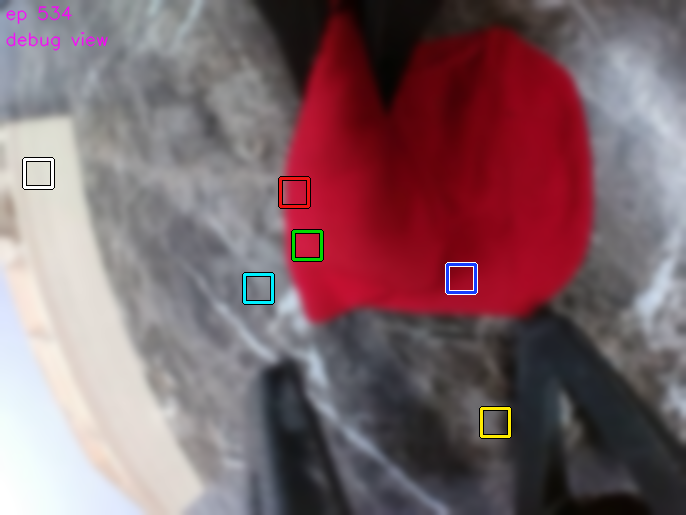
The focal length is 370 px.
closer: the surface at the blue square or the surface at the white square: the surface at the blue square
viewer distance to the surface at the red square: 3 inches
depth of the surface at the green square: 4 inches
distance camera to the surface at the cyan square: 6 inches
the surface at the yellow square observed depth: 4 inches
